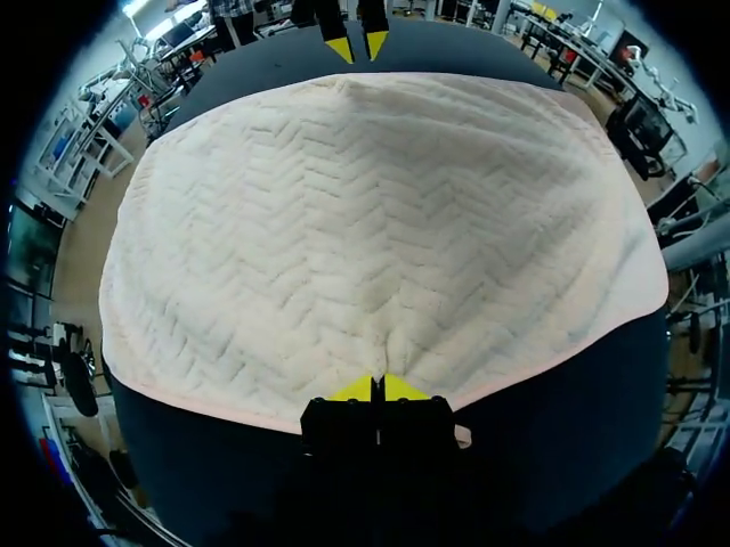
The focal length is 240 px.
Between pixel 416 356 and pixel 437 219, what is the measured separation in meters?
0.09

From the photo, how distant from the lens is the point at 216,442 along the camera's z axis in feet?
0.37

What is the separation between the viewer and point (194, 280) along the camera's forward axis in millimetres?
139

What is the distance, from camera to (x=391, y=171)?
0.513 feet

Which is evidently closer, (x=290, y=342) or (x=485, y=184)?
(x=290, y=342)

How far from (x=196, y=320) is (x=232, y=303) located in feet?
0.11

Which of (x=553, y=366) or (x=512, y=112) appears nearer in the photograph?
(x=553, y=366)

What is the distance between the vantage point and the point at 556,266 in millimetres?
140

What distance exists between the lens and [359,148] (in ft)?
0.53

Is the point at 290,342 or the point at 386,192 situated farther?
the point at 386,192

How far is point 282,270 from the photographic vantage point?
14.1cm

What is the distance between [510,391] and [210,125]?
0.37 meters

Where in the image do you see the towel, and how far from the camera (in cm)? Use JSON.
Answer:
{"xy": [376, 229], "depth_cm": 14.7}

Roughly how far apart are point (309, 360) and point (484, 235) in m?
0.13

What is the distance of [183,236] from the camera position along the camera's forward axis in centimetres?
14.8

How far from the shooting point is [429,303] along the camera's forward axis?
0.14 meters

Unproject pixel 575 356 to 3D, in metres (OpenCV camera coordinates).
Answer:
(0.148, 0.055, 0.126)

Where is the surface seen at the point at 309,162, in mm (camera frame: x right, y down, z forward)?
(-48, -89, 160)
